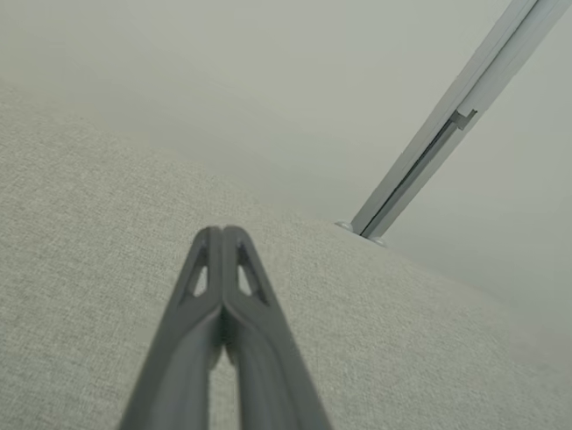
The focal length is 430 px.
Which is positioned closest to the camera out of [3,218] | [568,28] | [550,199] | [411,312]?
[3,218]

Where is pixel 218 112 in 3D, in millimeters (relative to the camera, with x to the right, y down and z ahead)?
(-114, -172, 713)

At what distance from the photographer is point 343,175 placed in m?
0.77

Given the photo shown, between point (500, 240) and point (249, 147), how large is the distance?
48.1 centimetres

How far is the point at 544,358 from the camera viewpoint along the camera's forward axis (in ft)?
1.48

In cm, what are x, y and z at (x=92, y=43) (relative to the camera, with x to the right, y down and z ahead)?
(-31.2, -27.8, 65.8)

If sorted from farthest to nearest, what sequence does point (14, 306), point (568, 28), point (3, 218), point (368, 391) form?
point (568, 28)
point (368, 391)
point (3, 218)
point (14, 306)

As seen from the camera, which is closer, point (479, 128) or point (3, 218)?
point (3, 218)

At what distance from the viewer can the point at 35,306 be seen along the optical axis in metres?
0.21

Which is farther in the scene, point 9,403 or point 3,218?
point 3,218

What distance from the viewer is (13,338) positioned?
19.3 centimetres

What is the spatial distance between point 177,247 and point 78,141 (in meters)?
0.15

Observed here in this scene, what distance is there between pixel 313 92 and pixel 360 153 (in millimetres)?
132

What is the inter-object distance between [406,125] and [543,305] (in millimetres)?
475

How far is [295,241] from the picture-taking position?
0.39 meters

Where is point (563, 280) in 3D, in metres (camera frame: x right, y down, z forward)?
(0.514, 0.122, 0.862)

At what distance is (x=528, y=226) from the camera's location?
0.81m

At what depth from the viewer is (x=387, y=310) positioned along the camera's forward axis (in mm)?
369

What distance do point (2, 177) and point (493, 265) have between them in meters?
0.82

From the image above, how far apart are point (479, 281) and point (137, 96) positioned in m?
0.72

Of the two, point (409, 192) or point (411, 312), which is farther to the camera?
point (409, 192)

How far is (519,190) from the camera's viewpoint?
772 millimetres

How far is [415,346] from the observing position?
34.6 centimetres
